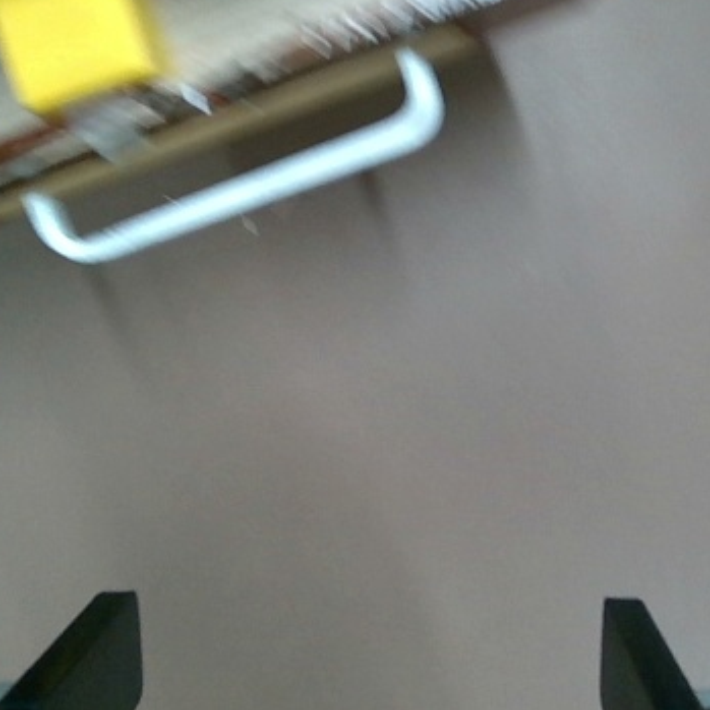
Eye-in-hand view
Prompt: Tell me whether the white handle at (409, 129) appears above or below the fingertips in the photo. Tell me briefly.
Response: The white handle at (409, 129) appears above the fingertips in the photo.

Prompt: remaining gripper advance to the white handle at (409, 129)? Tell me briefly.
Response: The white handle at (409, 129): 6.7 in.

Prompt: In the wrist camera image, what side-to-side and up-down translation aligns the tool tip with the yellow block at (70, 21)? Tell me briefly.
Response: 4.8 in to the left and 6.3 in up, roughly.

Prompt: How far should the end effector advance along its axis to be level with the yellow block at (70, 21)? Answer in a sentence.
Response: That'd be 5.9 in.

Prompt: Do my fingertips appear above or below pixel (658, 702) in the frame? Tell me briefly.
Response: The fingertips appear above pixel (658, 702) in the frame.

